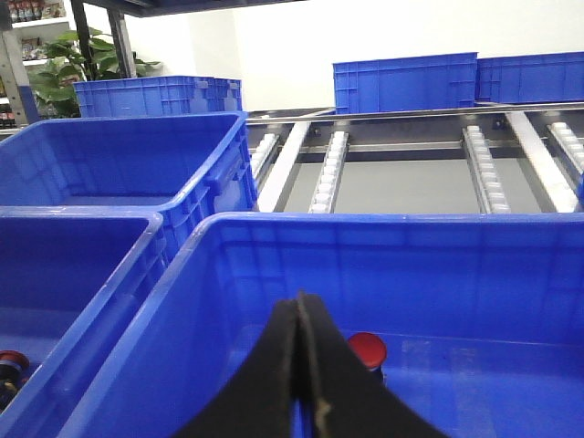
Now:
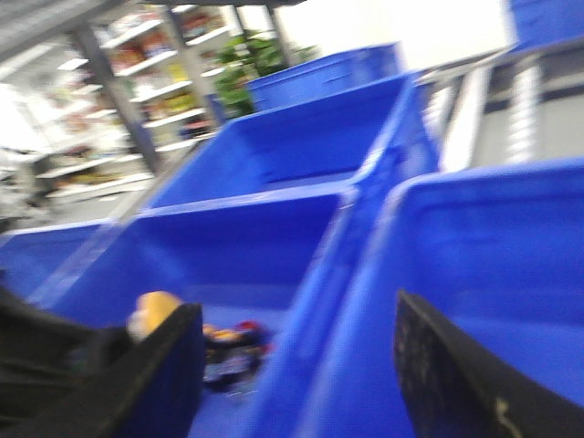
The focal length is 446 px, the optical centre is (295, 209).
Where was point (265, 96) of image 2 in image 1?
[91, 101]
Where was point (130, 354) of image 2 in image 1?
on the gripper
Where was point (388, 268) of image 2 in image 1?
[175, 300]
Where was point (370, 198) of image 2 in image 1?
[177, 227]
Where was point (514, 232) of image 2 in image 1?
[299, 273]
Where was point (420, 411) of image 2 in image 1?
on the gripper
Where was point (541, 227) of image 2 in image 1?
[321, 271]
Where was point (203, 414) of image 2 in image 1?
out of view
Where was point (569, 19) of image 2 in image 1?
[378, 97]
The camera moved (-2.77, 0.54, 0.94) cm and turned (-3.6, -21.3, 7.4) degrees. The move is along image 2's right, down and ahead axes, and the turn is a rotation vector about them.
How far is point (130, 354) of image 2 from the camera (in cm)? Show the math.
In image 1: it moves with the camera, so can't triangulate
Depth ≈ 8.8 cm
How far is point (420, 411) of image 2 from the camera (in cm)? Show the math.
In image 1: it moves with the camera, so can't triangulate
Depth ≈ 10.3 cm
